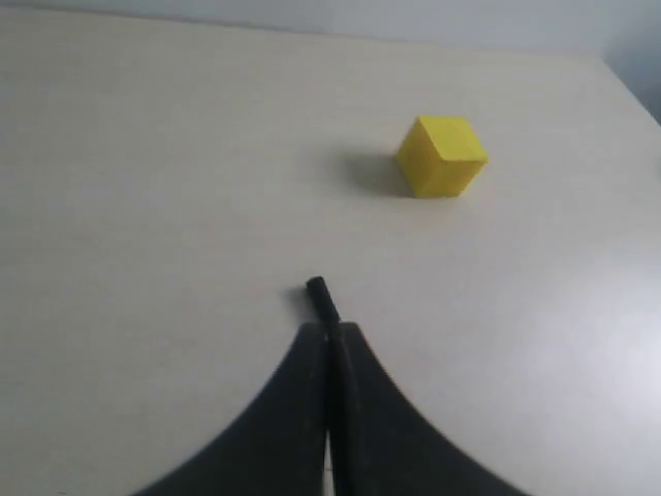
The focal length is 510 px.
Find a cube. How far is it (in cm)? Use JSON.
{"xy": [442, 155], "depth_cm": 49.8}
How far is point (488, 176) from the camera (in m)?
0.59
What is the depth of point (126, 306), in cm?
36.3
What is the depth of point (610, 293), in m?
0.54
